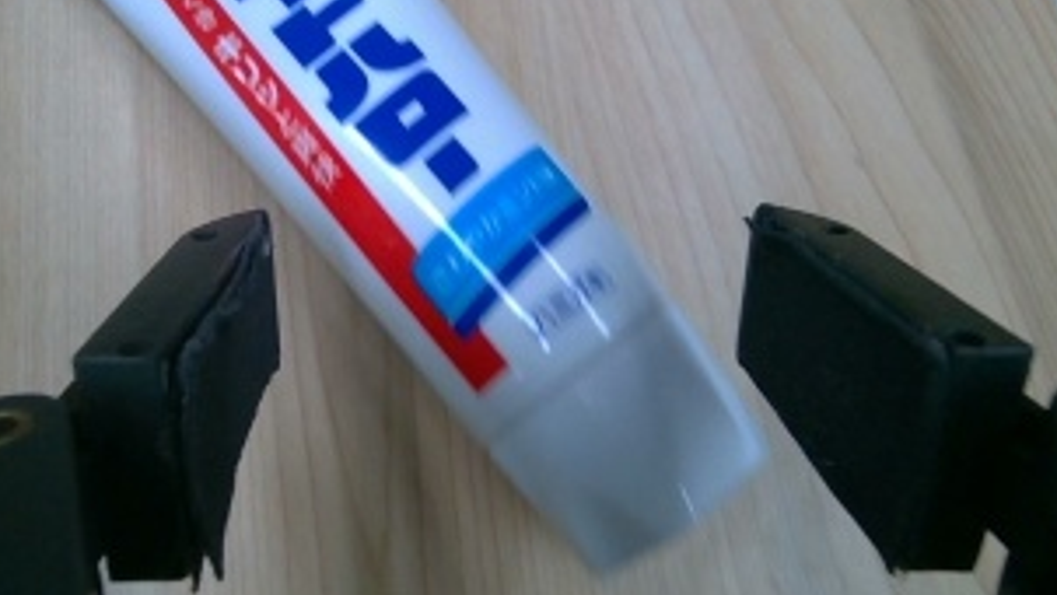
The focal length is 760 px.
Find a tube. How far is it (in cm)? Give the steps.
Position in the image: (407, 204)
Edges: (341, 270), (524, 113)
Apparent size = sqrt((524 - 341)^2 + (270 - 113)^2) = 241 px
Real size ≈ 4.3 cm
Distance from the camera = focal length * real size / apparent size = 760 * 4.3 / 241 = 13.6 cm
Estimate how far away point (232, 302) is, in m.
0.08
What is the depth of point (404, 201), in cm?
12.8
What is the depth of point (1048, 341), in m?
0.16
